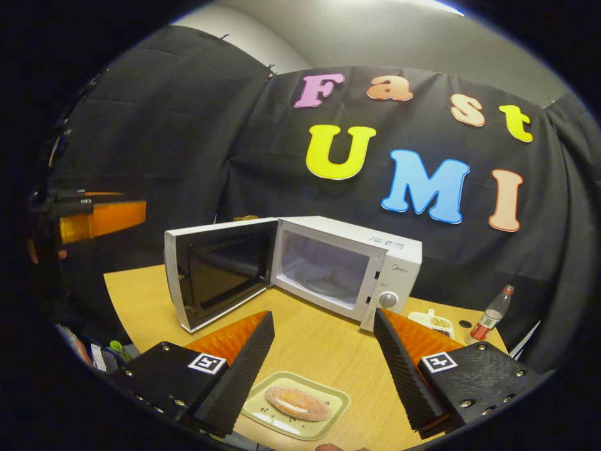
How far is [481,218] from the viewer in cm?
54.6

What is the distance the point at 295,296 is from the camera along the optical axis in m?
0.560

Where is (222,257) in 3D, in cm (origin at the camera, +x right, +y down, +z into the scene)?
(-16.1, 7.3, 38.4)

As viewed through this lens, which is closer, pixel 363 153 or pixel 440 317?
pixel 440 317

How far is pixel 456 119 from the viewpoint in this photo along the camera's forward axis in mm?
567

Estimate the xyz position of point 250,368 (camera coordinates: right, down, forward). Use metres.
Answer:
(-0.031, 0.089, 0.082)

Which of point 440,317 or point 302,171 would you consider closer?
point 440,317

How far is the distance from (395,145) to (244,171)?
2.579 feet

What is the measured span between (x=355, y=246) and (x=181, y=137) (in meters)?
1.266

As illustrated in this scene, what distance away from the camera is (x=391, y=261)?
0.373 meters

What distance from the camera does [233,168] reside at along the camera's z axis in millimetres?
1072

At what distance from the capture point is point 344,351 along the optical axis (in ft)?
1.115

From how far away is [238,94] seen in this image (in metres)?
1.034

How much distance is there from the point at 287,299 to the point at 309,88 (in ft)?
4.061

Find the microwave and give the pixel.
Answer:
(348, 266)

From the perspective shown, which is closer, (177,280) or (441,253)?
(177,280)

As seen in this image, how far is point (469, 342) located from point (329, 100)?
131.0cm

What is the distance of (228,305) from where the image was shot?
1.375 ft
